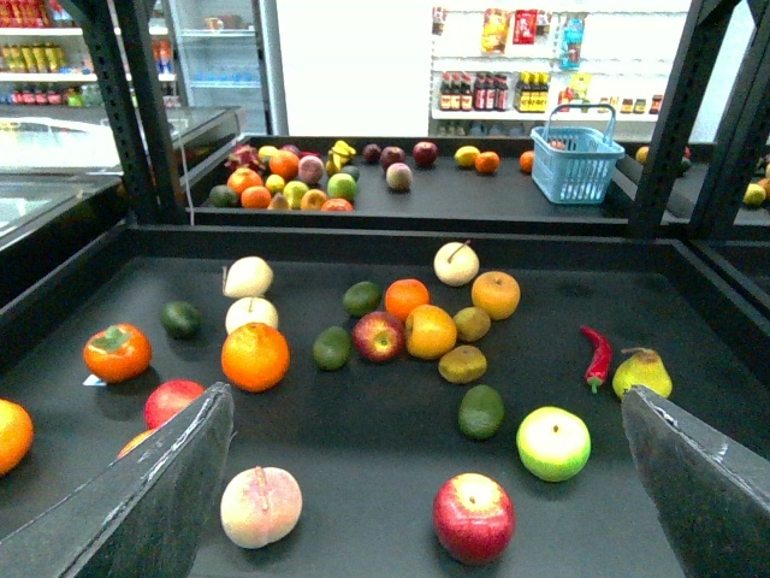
What's the straight distance from the green apple at (552, 442) over to the deck at (362, 444)? Tell me briefly.

About 0.236 m apart.

Which of the two, the red apple at (474, 517) or the deck, is further from the camera? Answer in a sentence.

The deck is further away.

What would you say the width of the green apple at (552, 442) is? Tell me briefly.

Approximately 0.086 m.

